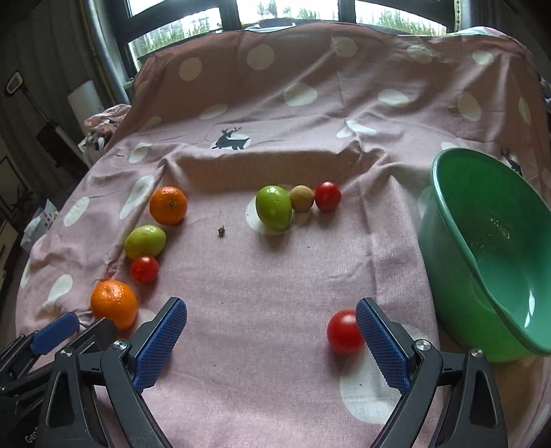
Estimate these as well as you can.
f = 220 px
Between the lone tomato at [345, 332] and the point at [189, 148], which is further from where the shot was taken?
point at [189, 148]
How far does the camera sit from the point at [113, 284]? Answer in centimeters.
14.6
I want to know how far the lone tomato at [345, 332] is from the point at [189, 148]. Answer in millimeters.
283
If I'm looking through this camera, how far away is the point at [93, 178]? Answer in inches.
13.2
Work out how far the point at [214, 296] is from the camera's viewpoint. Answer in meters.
0.169
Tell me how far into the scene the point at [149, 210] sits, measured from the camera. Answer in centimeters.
22.9
